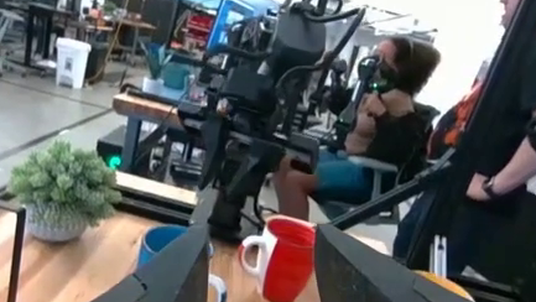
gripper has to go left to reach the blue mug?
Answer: yes
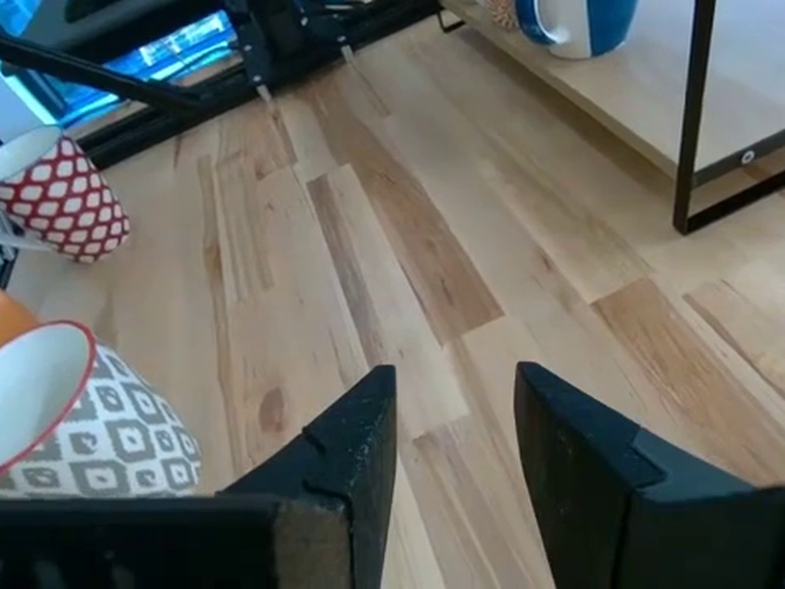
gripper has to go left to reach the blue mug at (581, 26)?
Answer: no
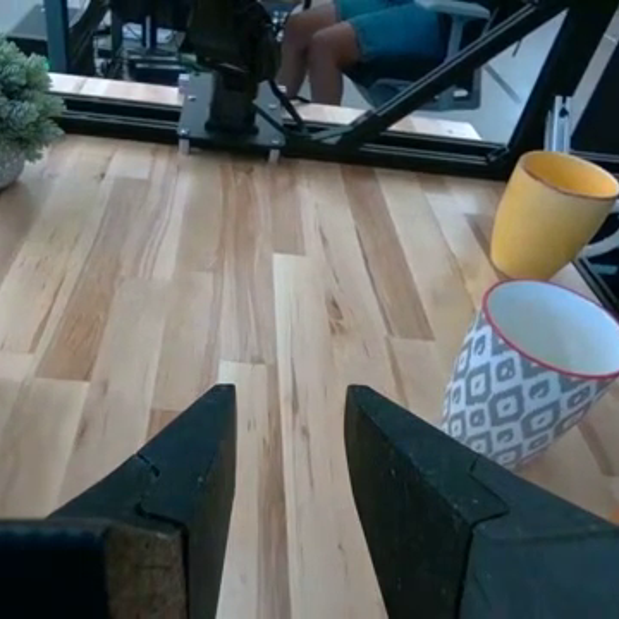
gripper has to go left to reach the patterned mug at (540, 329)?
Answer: no
